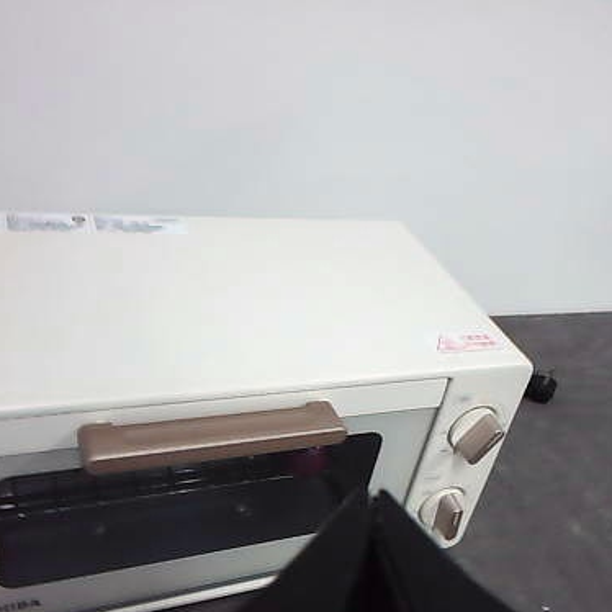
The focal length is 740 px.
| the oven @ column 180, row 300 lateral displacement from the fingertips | 11.7 cm to the left |
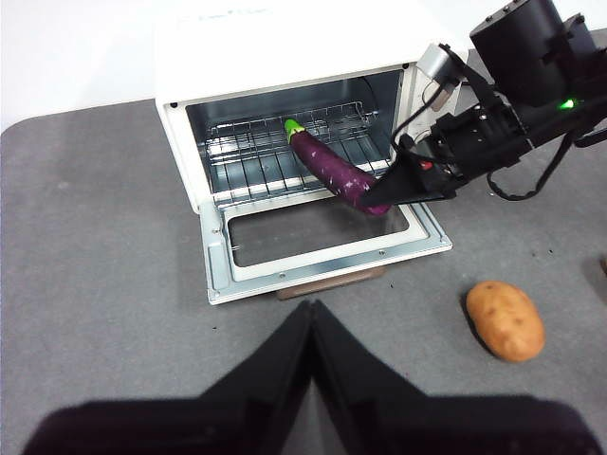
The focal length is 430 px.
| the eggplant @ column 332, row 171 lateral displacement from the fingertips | 2.4 cm to the right |
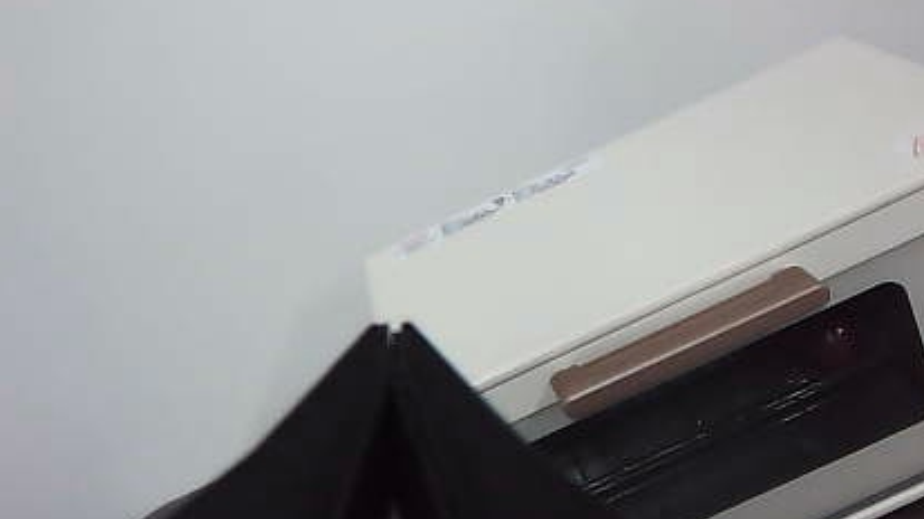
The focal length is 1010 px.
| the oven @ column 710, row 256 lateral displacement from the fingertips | 15.8 cm to the right |
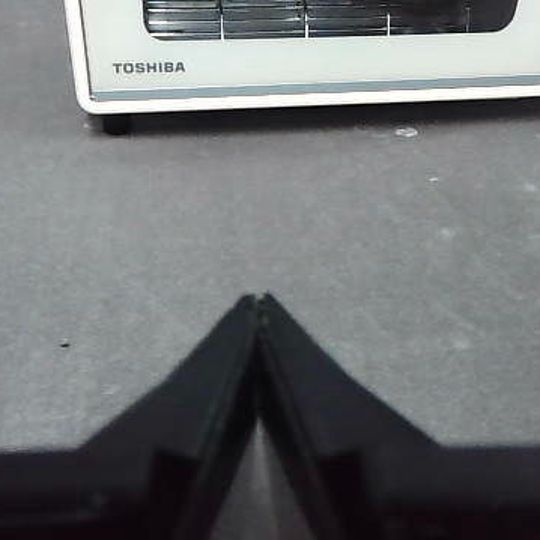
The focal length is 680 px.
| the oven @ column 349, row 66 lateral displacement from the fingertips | 5.6 cm to the right |
